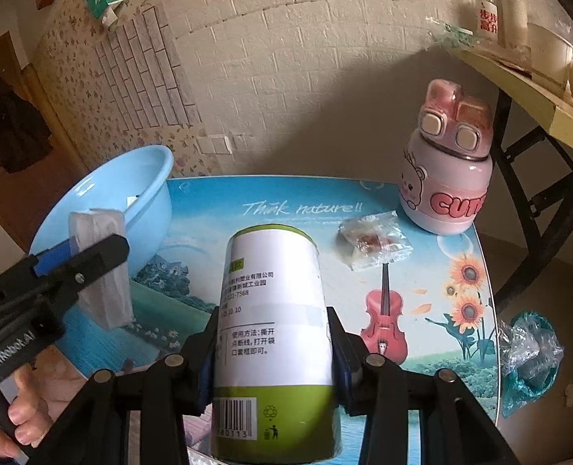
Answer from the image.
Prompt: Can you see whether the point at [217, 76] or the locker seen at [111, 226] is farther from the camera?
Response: I can't see the locker here.

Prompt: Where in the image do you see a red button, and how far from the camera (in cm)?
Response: I can't answer that: there isn't a red button in the photo.

Prompt: At which pixel can you see the picture-printed table, and how far away, in cm?
Response: [457, 334], 17.2 centimetres

